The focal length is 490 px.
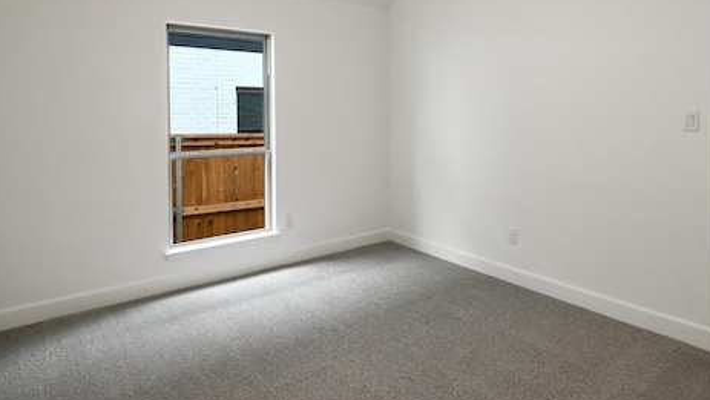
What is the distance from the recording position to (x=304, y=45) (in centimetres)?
431

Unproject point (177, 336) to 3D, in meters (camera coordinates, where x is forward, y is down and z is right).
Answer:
(3.07, 0.81, -1.06)

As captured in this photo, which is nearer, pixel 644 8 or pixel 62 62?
pixel 644 8

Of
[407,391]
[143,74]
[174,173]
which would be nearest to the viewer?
[407,391]

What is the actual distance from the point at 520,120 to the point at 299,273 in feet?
7.09

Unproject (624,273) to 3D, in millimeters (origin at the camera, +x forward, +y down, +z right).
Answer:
(3036, 466, 1715)

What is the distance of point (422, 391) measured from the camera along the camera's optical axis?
2.39 m

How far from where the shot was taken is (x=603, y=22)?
9.68 feet

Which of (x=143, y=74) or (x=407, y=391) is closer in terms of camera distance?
(x=407, y=391)

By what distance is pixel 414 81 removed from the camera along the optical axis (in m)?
4.54

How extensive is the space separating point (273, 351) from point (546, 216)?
2.08 m

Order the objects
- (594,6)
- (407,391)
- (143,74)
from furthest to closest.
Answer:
(143,74), (594,6), (407,391)

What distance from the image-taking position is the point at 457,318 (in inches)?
126

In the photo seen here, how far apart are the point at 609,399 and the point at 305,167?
2997 mm

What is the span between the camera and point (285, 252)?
4.41 m

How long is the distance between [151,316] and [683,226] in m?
3.35

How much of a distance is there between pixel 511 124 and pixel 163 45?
264cm

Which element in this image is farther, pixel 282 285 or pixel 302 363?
pixel 282 285

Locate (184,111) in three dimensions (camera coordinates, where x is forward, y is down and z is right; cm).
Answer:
(419, -76, -142)

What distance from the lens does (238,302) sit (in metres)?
3.56

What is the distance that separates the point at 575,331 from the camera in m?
2.93

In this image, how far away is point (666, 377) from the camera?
2.40m

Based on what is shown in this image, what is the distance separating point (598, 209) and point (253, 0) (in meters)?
3.07
